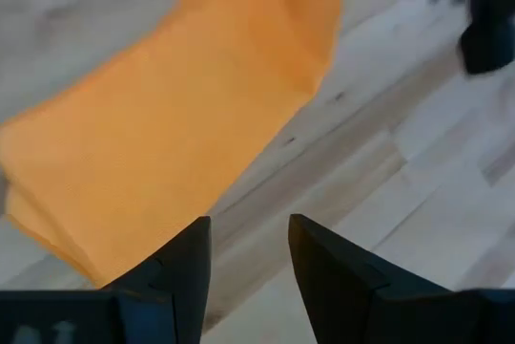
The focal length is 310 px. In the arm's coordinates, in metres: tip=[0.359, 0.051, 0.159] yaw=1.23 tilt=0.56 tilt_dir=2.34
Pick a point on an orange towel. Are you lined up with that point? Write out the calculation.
Orange towel: at (161, 143)
Spot straight below the gripper: (181, 224)
Error right in the picture: about -0.018 m
Error up in the picture: about 0.070 m
Picture right, in the arm's axes = (cos(yaw), sin(yaw)) = (cos(1.23), sin(1.23)) = (0.334, 0.942)
Picture up, in the arm's axes = (-sin(yaw), cos(yaw)) = (-0.942, 0.334)
Move = error right * picture right + error up * picture up = -0.018 * (0.334, 0.942) + 0.070 * (-0.942, 0.334) = (-0.072, 0.006) m
Target = tip + move = (0.359, 0.051) + (-0.072, 0.006) = (0.287, 0.057) m
Distance to move = sqrt((-0.072)^2 + 0.006^2) = 0.072 m
Lined up (within 0.02 m)? 0.072 >= 0.02, so no
